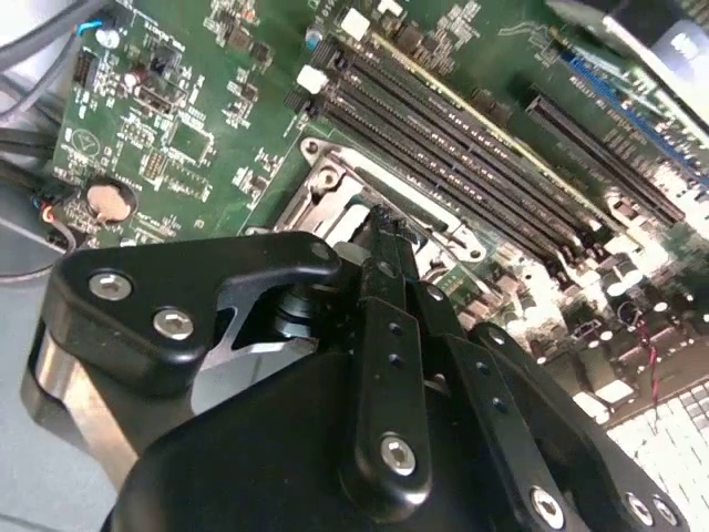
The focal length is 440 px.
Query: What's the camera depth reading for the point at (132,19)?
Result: Looks like 16.3 centimeters.
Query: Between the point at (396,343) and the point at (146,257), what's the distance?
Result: Roughly 5.0 centimeters in a straight line.
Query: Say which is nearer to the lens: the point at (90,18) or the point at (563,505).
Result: Should be the point at (563,505).
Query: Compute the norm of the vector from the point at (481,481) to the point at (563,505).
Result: About 1.2 centimeters, straight-line.
